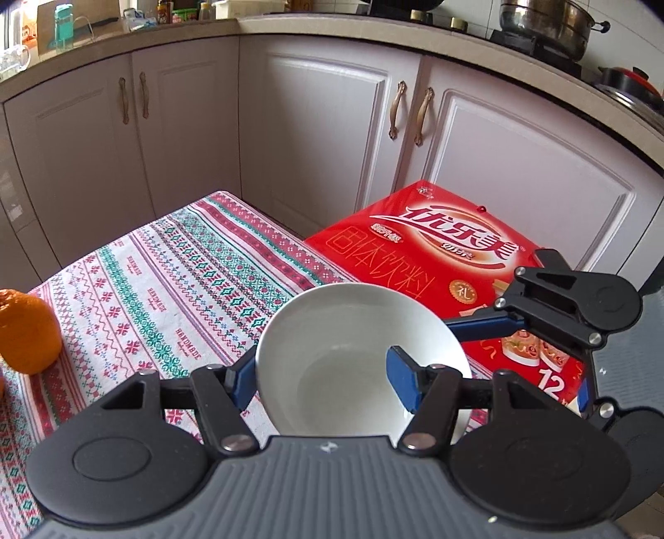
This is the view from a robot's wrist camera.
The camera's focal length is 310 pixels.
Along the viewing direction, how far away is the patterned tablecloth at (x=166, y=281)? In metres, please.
That's 0.31 metres.
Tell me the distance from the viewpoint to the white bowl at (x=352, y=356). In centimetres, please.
Looks like 17 centimetres.
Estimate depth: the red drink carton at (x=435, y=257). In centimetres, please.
The red drink carton at (x=435, y=257) sits about 41 centimetres away.
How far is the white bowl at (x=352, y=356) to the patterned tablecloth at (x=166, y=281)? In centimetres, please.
It comes to 25 centimetres.
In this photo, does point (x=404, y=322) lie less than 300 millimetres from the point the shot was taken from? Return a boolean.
True
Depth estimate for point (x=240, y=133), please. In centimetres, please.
Its depth is about 102 centimetres.
